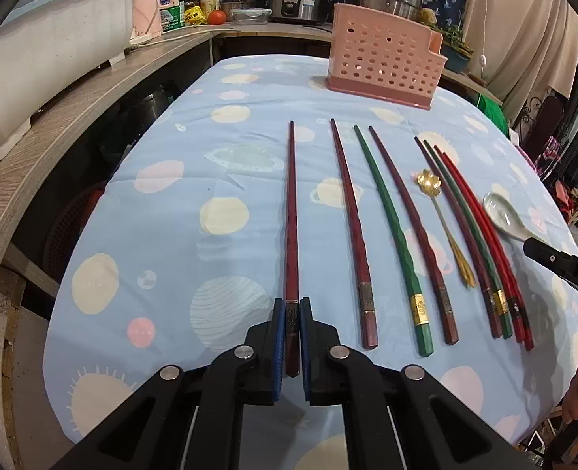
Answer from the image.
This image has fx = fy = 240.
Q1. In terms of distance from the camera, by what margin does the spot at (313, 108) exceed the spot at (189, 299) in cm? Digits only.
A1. 14.1

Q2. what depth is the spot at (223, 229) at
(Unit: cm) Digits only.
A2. 16.1

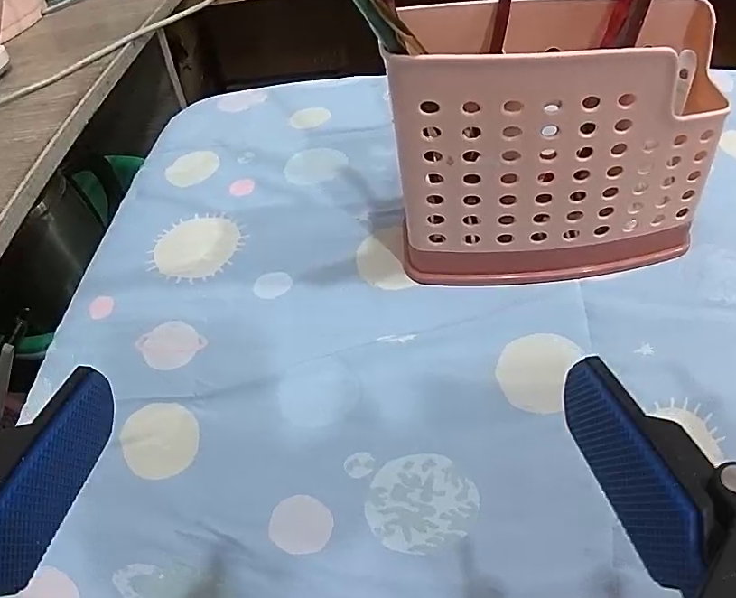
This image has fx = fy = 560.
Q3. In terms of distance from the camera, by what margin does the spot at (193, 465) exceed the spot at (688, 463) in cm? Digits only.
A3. 18.9

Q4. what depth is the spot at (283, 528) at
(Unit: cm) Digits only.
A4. 24.5

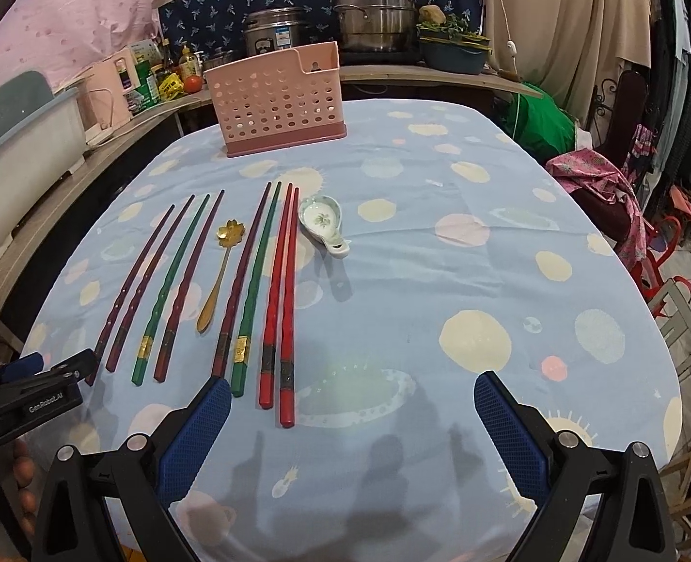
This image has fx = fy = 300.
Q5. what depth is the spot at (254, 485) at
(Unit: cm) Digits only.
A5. 12.7

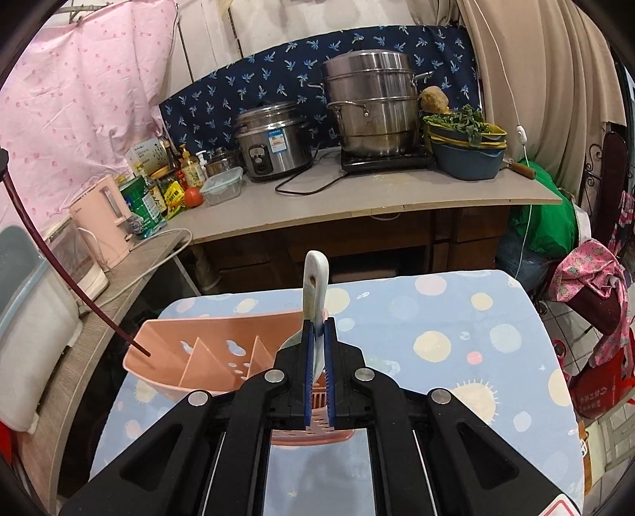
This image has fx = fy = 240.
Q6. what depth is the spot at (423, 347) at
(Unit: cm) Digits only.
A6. 26.9

